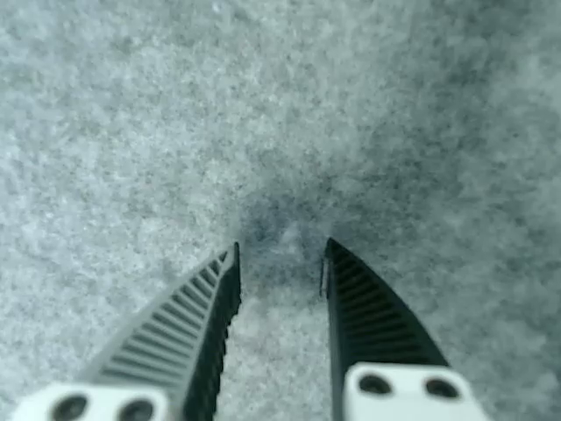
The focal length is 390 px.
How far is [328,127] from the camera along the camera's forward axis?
0.12 meters

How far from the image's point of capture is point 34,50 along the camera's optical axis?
0.382 ft

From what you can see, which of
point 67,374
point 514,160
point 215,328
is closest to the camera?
point 215,328

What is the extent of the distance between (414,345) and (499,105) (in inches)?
2.79

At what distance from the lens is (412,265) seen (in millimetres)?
123

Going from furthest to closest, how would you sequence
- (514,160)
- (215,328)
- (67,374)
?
1. (67,374)
2. (514,160)
3. (215,328)

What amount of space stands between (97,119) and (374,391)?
105mm

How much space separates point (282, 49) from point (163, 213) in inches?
2.40

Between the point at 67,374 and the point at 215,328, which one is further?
the point at 67,374

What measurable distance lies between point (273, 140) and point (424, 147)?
1.72 inches

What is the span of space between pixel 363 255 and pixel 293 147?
0.04 meters

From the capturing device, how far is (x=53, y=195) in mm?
126

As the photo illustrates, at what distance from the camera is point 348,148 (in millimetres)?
116

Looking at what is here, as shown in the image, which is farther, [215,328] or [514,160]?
[514,160]

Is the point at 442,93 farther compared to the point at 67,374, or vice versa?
the point at 67,374

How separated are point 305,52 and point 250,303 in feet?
0.26

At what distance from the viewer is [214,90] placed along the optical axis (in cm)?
11.5

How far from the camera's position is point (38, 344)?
0.14 meters

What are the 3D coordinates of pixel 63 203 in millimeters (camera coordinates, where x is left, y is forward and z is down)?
(69, 126, -3)

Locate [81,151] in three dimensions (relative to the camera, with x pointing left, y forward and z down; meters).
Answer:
(0.061, 0.122, -0.019)

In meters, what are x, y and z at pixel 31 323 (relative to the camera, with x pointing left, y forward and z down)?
(0.086, 0.137, 0.038)

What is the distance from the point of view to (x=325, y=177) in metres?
0.12

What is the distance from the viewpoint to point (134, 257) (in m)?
0.13
